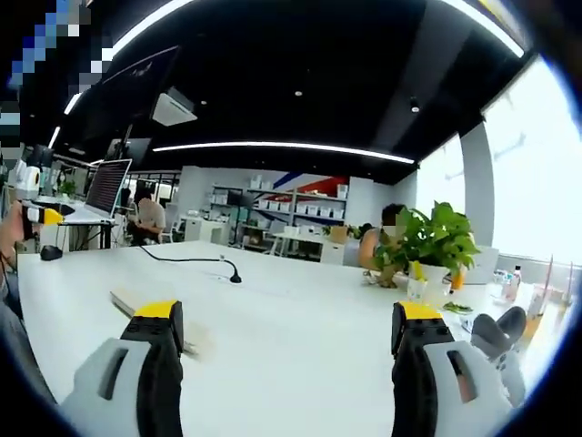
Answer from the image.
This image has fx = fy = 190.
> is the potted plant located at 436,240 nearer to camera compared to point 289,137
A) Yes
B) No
A) Yes
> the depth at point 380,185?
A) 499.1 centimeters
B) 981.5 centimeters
A) 499.1 centimeters
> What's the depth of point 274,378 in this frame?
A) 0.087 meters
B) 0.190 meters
B) 0.190 meters
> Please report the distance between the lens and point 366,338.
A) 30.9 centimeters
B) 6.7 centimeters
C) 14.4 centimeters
A) 30.9 centimeters
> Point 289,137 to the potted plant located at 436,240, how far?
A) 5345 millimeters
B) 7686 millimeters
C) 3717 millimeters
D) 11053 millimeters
C) 3717 millimeters
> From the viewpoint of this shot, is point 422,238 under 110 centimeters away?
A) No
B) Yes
B) Yes
